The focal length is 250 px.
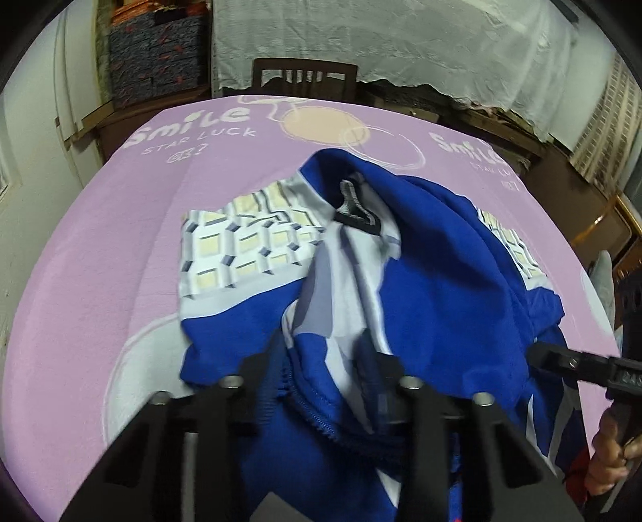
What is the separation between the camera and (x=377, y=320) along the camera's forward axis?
4.86 inches

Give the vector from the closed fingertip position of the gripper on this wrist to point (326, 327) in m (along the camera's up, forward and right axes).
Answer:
(0.008, -0.010, 0.002)

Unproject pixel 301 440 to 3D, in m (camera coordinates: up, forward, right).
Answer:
(-0.084, 0.103, -0.010)

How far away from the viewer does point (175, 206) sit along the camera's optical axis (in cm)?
21.0

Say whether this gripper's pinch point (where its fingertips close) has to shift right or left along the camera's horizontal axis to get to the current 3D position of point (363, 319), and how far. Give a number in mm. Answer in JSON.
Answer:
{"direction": "right", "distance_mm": 22}

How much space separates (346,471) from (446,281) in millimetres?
128

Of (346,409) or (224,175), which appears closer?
(346,409)

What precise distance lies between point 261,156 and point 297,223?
5.82 inches

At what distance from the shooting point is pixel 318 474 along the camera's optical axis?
0.09 meters

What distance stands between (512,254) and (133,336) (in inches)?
14.79

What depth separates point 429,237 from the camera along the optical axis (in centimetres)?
15.6

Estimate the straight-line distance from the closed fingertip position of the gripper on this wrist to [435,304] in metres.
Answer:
0.07

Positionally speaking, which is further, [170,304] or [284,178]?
[284,178]

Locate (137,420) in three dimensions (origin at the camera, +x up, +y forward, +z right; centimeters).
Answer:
(-4.6, 5.0, -5.7)

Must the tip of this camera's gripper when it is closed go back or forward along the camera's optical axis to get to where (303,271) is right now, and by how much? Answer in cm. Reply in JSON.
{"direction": "forward", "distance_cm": 4.6}

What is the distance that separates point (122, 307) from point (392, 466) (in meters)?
0.20

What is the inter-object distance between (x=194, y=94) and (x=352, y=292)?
3.734 feet

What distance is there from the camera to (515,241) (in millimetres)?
248

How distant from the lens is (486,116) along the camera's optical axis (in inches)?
33.18

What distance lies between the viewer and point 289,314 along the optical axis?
14.0 cm

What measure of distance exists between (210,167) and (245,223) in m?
0.14

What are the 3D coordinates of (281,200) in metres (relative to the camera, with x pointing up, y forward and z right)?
(0.063, 0.207, -0.036)

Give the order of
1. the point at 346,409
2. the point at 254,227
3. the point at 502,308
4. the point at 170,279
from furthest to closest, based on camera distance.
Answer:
1. the point at 254,227
2. the point at 170,279
3. the point at 502,308
4. the point at 346,409

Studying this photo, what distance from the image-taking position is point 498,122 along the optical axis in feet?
2.76

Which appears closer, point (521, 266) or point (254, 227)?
point (254, 227)

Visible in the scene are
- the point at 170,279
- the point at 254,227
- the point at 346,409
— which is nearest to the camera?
the point at 346,409

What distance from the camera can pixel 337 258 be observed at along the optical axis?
144 mm
